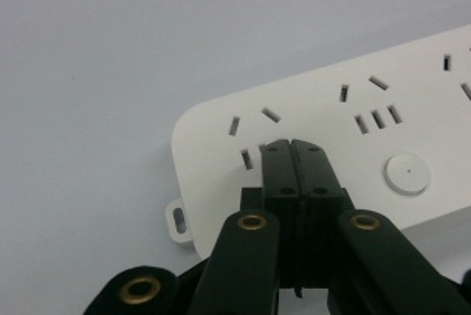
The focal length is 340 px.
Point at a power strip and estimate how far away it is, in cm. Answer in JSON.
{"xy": [448, 120], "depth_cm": 11.9}
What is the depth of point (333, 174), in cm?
8.9
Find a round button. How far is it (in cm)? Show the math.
Pixel: (406, 168)
Endpoints: (385, 174), (429, 174)
Size in pixels = 429 - 385 = 44 px
Actual size ~ 1.5 cm
Depth = focal length * actual size / size in pixels = 340 * 1.5 / 44 = 11.6 cm
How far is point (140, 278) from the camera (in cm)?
6.5
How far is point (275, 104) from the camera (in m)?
0.12
